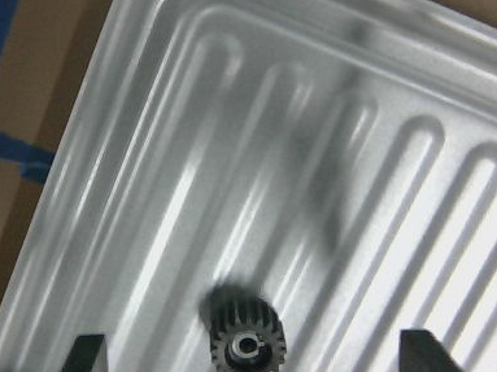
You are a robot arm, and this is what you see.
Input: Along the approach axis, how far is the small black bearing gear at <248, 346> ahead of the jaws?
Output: Depth-wise, along the approach, the small black bearing gear at <248, 346> lies in front of the fingers by 1.0 cm.
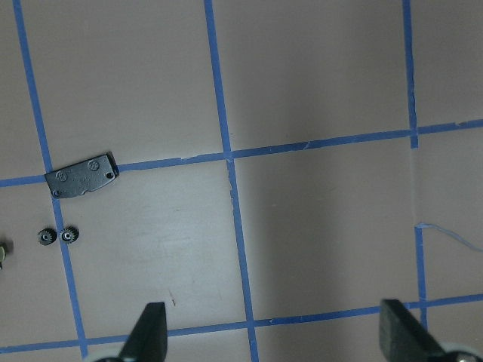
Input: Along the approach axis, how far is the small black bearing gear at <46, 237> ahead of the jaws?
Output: Depth-wise, along the approach, the small black bearing gear at <46, 237> lies in front of the fingers by 30.4 cm.
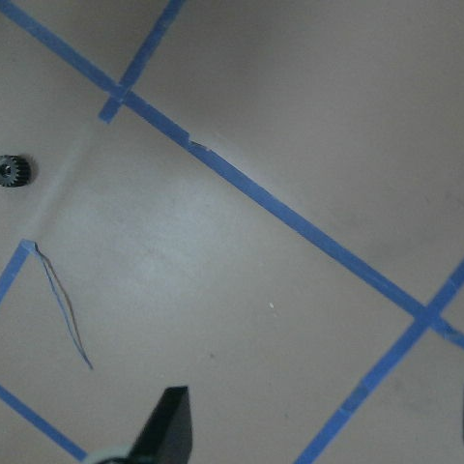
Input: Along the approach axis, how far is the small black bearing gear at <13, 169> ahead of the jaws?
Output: Depth-wise, along the approach, the small black bearing gear at <13, 169> lies in front of the fingers by 15.1 cm.
